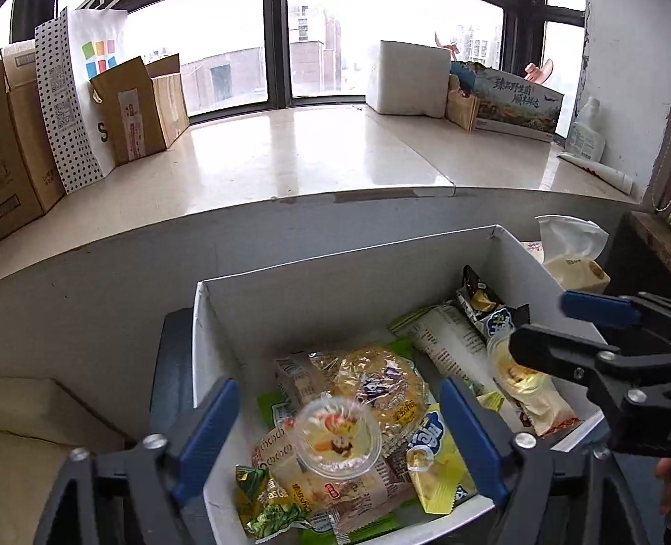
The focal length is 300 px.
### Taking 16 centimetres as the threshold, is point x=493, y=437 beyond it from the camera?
no

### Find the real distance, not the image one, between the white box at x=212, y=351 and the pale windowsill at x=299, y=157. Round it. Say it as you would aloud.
twenty-eight centimetres

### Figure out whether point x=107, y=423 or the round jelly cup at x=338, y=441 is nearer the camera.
the round jelly cup at x=338, y=441

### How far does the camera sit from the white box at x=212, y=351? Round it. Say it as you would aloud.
twenty centimetres

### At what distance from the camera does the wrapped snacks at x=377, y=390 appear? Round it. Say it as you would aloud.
twenty-two centimetres

